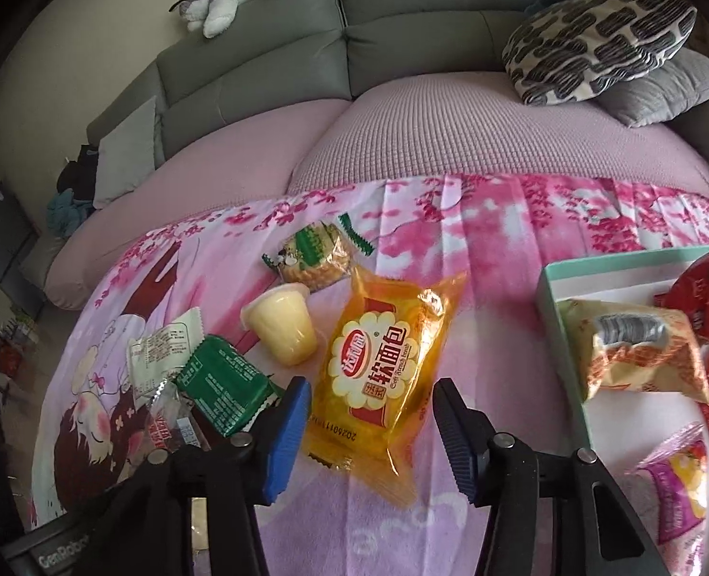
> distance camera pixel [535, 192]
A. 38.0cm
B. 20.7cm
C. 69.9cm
B. 20.7cm
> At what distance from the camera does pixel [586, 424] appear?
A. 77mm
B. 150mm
A. 77mm
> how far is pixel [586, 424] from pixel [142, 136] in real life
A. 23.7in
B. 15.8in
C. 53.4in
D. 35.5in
C. 53.4in
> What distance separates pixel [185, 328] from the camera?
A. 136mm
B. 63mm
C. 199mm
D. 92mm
C. 199mm
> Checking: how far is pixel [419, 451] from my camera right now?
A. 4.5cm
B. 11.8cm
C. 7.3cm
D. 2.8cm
B. 11.8cm
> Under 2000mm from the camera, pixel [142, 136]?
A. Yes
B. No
A. Yes
